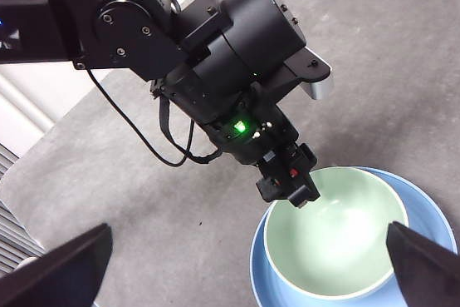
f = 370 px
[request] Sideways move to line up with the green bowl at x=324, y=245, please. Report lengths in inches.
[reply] 3.2 inches to the right
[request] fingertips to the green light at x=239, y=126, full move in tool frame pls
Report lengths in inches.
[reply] 0.3 inches to the left, then 0.9 inches down, then 7.1 inches forward
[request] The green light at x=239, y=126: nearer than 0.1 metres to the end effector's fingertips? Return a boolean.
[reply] false
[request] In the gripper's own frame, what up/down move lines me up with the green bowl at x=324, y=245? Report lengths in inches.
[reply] 6.9 inches down
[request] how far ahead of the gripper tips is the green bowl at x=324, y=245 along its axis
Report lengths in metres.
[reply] 0.231 metres
